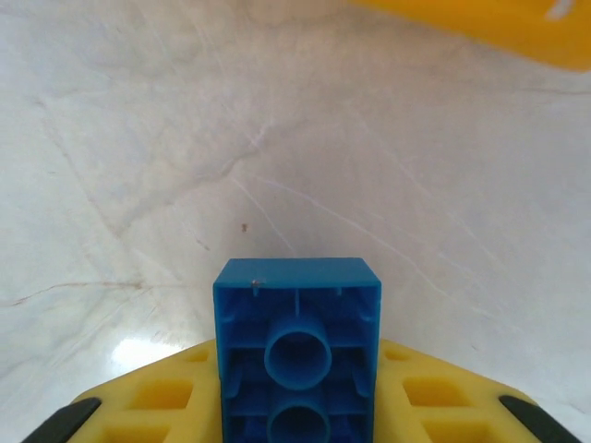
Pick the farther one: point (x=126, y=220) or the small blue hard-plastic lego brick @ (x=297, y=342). Point (x=126, y=220) sits farther back.
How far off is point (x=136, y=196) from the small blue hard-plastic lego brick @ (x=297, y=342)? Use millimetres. Looks like 63 mm.
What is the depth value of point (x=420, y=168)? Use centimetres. That's 10.3 cm.
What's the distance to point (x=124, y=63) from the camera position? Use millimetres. The depth is 99 mm.
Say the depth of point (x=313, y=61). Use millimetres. Roughly 99 mm from the viewpoint.
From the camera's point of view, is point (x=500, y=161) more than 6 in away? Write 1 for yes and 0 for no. 0
